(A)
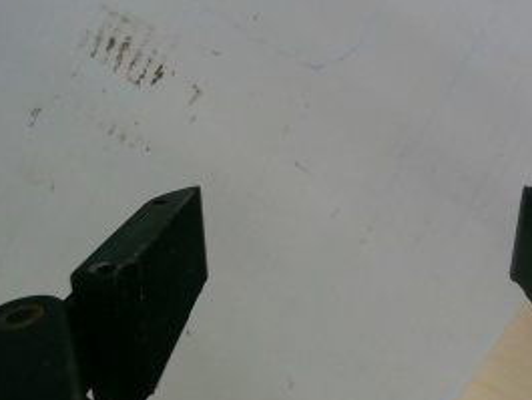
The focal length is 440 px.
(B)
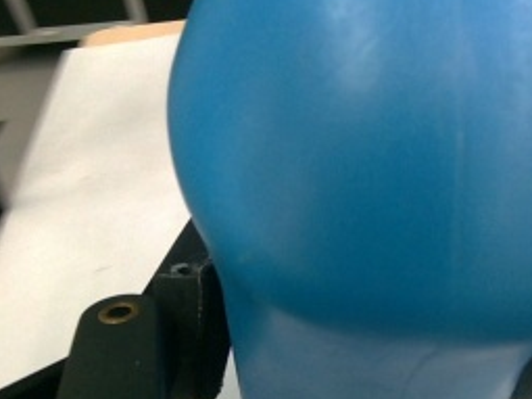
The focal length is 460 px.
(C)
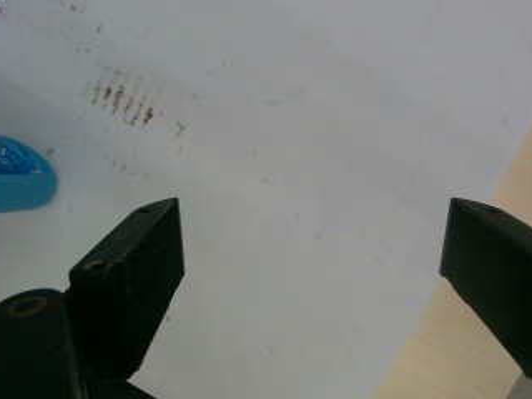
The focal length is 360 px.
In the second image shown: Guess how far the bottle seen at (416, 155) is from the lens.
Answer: 4.4 cm
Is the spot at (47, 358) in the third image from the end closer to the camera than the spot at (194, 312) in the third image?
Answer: yep
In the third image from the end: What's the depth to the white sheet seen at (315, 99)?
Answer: 31.1 cm
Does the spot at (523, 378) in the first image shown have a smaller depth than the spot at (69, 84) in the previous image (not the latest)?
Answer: yep
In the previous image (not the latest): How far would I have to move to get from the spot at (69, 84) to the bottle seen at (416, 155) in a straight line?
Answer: 39.8 cm
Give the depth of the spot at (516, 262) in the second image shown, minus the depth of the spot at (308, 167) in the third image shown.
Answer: -28.5 cm
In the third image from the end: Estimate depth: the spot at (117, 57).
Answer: 34.4 cm
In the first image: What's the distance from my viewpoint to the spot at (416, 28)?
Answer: 29.5 cm
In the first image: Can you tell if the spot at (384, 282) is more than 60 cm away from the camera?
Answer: nope
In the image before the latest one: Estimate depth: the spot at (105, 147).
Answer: 32.0 cm
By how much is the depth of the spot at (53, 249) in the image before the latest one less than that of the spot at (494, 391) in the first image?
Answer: 4.7 cm
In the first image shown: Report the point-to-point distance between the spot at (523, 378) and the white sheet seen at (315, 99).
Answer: 25.1 cm
